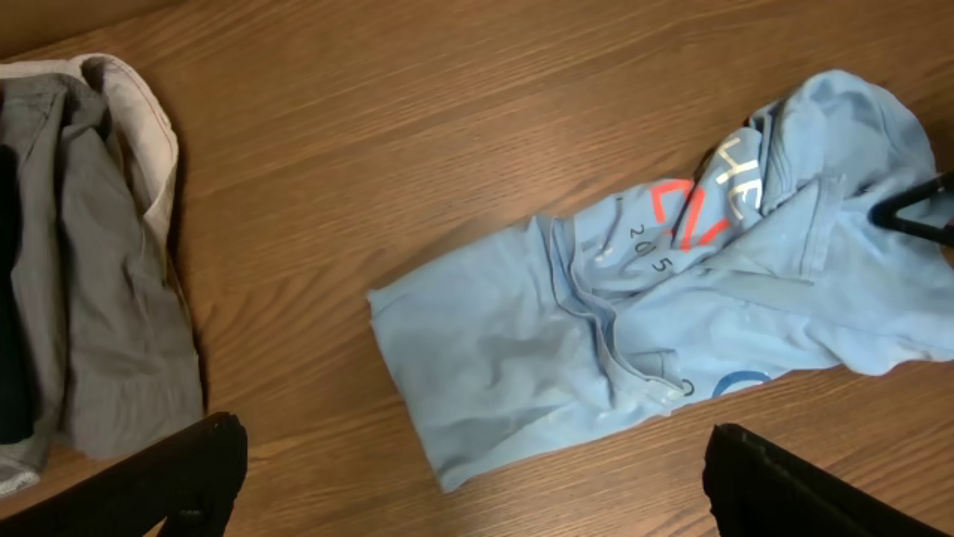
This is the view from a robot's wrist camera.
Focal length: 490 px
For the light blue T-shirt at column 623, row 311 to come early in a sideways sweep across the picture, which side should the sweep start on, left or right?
right
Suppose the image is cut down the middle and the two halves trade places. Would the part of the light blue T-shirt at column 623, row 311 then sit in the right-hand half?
no
